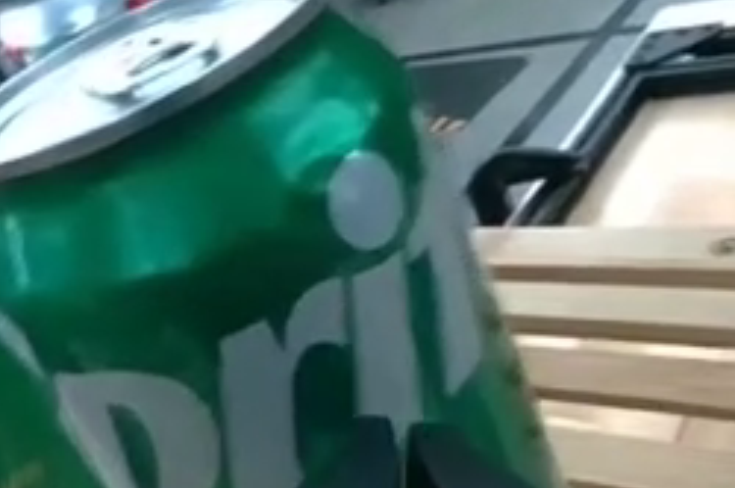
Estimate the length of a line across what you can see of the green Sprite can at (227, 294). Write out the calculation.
Physical size: about 5.5 cm
Endpoints: (42, 361), (460, 212)
Apparent size = sqrt((460 - 42)^2 + (361 - 212)^2) = 444 px
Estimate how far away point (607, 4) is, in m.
3.254
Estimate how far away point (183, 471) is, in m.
0.115
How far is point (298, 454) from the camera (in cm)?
11.3
